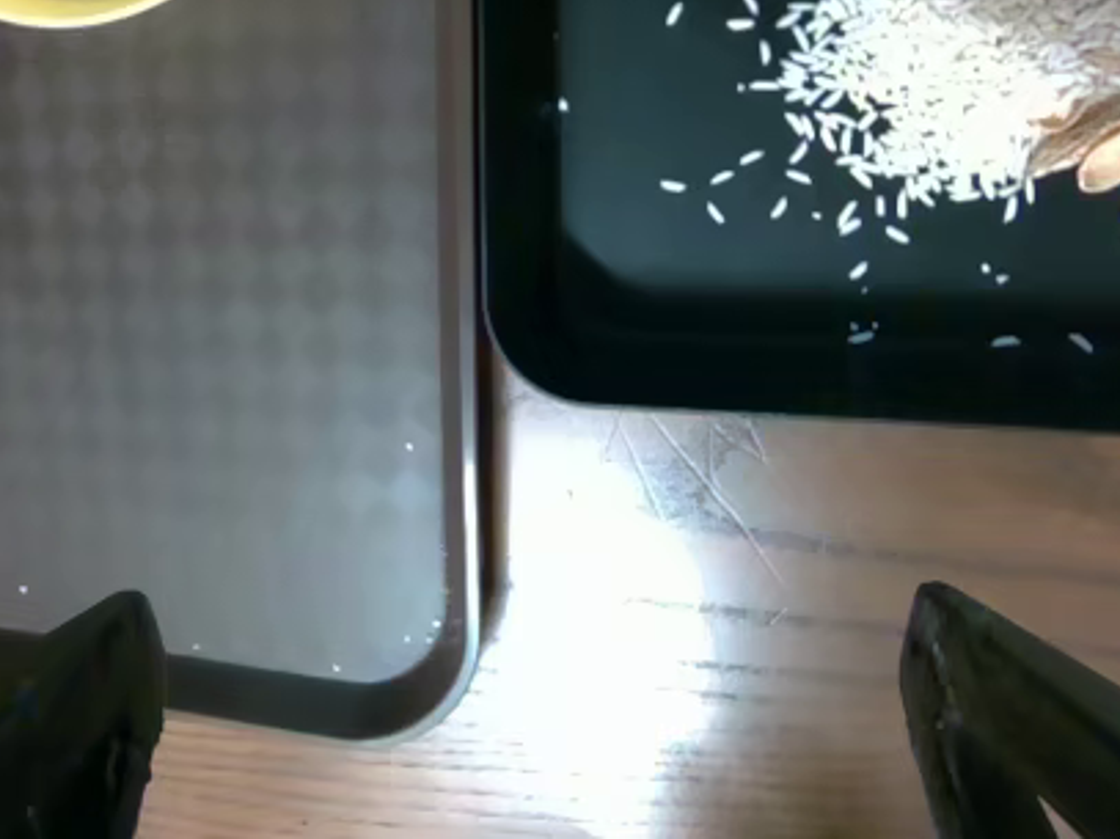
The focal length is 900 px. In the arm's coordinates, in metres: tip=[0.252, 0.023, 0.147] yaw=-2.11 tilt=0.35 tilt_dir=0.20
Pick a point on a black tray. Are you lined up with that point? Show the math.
Black tray: at (661, 306)
Going straight down, the gripper lands at: (641, 399)
Error right in the image ≈ 0.001 m
Error up in the image ≈ 0.018 m
Image right, in the arm's axes = (cos(yaw), sin(yaw)) = (cos(-2.11), sin(-2.11)) = (-0.513, -0.858)
Image up, in the arm's axes = (-sin(yaw), cos(yaw)) = (0.858, -0.513)
Move = error right × image right + error up × image up = 0.001 × (-0.513, -0.858) + 0.018 × (0.858, -0.513) = (0.015, -0.010) m
New position = tip + move = (0.252, 0.023) + (0.015, -0.010) = (0.267, 0.013) m
Distance to move = √(0.015² + (-0.010)²) = 0.018 m
Lined up (within 0.02 m)? 0.018 < 0.02, so yes
